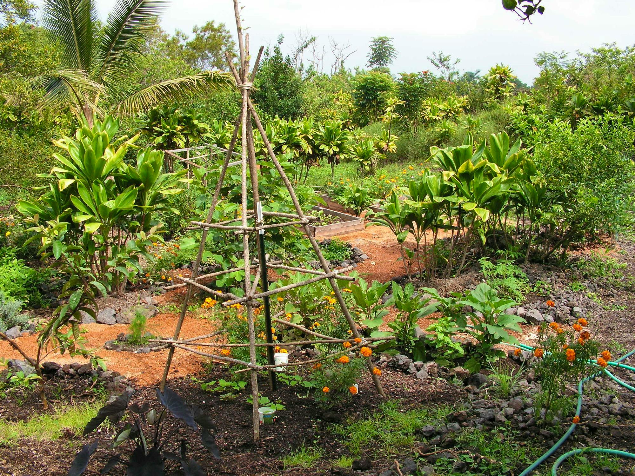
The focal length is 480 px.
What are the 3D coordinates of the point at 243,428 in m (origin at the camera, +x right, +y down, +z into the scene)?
(-0.46, 1.18, 2.95)

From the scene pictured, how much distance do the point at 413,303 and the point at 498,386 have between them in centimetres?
89

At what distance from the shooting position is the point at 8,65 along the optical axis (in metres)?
7.39

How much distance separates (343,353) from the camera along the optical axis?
315 cm

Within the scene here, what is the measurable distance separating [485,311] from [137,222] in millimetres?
3576

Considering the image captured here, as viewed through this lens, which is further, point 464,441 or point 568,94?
point 568,94

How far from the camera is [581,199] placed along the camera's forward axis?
5203 millimetres

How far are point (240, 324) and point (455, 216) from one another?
3.04 meters

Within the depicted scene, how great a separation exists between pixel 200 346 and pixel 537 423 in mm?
2643

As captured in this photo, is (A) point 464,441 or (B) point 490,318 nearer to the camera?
(A) point 464,441

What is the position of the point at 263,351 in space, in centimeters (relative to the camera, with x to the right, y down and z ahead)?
(-43, 89, 377)

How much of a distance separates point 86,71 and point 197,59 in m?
21.6

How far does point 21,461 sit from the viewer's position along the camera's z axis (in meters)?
2.59

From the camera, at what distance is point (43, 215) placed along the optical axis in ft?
15.8

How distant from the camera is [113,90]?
9.73 metres

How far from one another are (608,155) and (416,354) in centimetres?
335

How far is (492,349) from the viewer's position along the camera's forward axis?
365 cm

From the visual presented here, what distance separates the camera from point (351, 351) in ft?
10.8

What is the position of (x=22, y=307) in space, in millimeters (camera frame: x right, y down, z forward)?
(-3271, 768, 5293)

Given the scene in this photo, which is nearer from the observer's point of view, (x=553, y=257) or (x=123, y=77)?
(x=553, y=257)

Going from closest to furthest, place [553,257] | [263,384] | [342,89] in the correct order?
[263,384] → [553,257] → [342,89]

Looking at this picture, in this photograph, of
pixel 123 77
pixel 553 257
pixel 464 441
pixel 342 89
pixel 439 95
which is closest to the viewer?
pixel 464 441

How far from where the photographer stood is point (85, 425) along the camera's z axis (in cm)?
290
